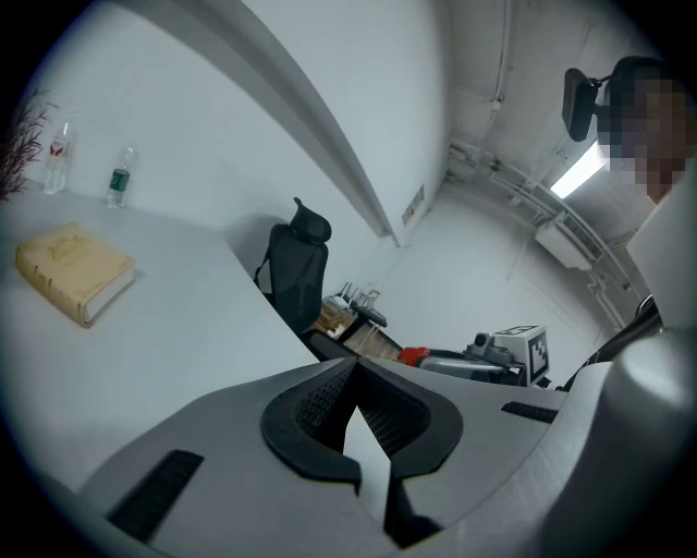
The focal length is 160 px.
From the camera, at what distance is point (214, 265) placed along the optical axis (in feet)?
1.372

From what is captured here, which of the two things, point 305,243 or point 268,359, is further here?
point 305,243

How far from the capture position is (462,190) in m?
2.320

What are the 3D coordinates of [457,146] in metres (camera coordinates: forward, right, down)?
(1.662, 1.434, -1.806)

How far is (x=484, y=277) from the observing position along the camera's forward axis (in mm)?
2153

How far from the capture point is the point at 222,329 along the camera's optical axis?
27.4cm

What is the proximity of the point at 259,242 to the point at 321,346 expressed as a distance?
2.322 ft

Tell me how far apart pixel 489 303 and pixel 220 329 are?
299.5 centimetres

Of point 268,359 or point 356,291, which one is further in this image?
point 356,291

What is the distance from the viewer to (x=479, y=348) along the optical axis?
18.6 centimetres

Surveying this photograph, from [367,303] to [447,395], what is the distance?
2133 mm

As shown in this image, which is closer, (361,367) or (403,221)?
(361,367)

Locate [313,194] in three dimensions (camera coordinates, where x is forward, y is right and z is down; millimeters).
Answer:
(947, -245, -525)

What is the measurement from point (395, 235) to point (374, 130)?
4.745ft

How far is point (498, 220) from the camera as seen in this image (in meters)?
2.085

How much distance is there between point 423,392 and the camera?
5.9 cm

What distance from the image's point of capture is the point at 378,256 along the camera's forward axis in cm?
230.3
